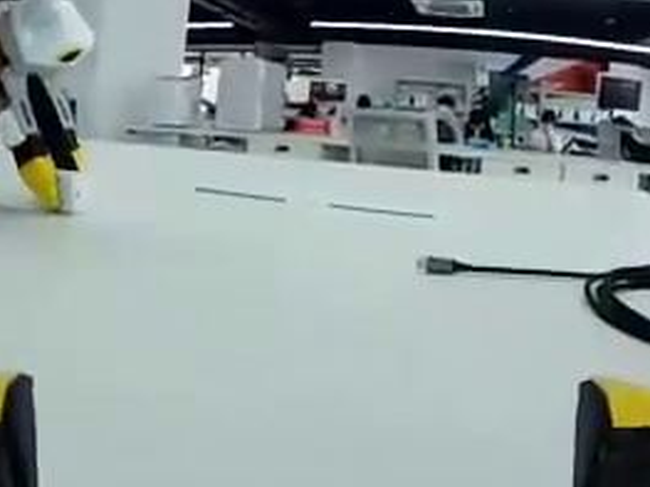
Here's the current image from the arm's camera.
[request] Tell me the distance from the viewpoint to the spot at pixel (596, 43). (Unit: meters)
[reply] 5.214 meters.
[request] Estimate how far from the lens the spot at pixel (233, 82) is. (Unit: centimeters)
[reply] 269.4 centimeters.
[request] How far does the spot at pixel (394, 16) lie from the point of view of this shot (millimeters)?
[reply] 5312 millimeters.
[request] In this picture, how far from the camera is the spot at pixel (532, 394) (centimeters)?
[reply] 19.2 centimeters.
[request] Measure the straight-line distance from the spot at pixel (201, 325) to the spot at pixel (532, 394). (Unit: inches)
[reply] 5.9 inches.
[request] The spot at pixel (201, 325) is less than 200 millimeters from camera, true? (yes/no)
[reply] No.
